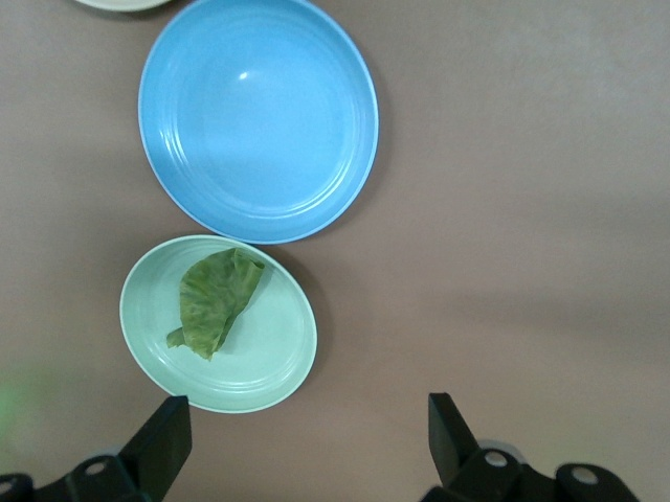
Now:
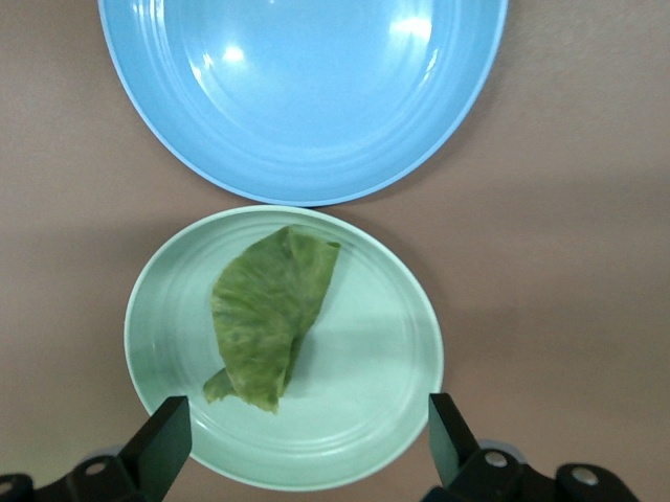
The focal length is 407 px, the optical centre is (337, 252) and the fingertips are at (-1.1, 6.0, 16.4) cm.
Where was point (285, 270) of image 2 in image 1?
[230, 274]
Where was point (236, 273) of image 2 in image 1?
[198, 270]
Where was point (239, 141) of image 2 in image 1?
[212, 192]
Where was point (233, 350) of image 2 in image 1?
[189, 318]
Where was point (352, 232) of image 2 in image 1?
[272, 263]
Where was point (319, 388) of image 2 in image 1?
[242, 350]
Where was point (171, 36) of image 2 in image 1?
[179, 118]
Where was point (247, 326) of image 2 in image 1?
[200, 305]
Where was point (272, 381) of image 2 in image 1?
[210, 341]
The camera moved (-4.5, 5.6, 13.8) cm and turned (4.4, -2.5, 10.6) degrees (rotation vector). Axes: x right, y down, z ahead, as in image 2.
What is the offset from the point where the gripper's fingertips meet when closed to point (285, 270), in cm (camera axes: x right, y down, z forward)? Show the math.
Match in image 1: (230, 274)
Lens distortion: small
With the camera's turn undone = (230, 274) rotated by (-4.4, 2.5, -10.6) degrees = (257, 323)
Disparity in y = 323 - 270 = 53 px
Pixels from centre = 323 - 252 = 71 px
Depth = (focal length · move down - pixels from centre · move ahead) / disparity = (407 · 5.6 - 71 · 13.8) / 53 = (2279.2 - 979.8) / 53 = 1299.4 / 53 = 24.5 cm
Right of the camera = (x - centre x) · depth / focal length = (285 - 337) · 24.5 / 407 = -3.1 cm
Down from the camera = (y - centre y) · depth / focal length = (270 - 252) · 24.5 / 407 = 1.1 cm
From the fingertips = (right, down, depth) - fingertips = (-3.1, 1.1, 24.5) - (-1.1, 6.0, 16.4) = (-2.0, -4.9, 8.1) cm
Between the fingers? no
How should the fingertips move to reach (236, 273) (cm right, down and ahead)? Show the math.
Match in image 1: (198, 270)
Lens distortion: small
With the camera's turn undone = (198, 270) rotated by (-4.4, 2.5, -10.6) degrees = (225, 324)
Disparity in y = 324 - 273 = 51 px
Pixels from centre = 324 - 252 = 72 px
Depth = (focal length · move down - pixels from centre · move ahead) / disparity = (407 · 5.6 - 72 · 13.8) / 51 = (2279.2 - 993.6) / 51 = 1285.6 / 51 = 25.2 cm
Right of the camera = (x - centre x) · depth / focal length = (236 - 337) · 25.2 / 407 = -6.3 cm
Down from the camera = (y - centre y) · depth / focal length = (273 - 252) · 25.2 / 407 = 1.3 cm
From the fingertips = (right, down, depth) - fingertips = (-6.3, 1.3, 25.2) - (-1.1, 6.0, 16.4) = (-5.2, -4.7, 8.8) cm
Between the fingers? no
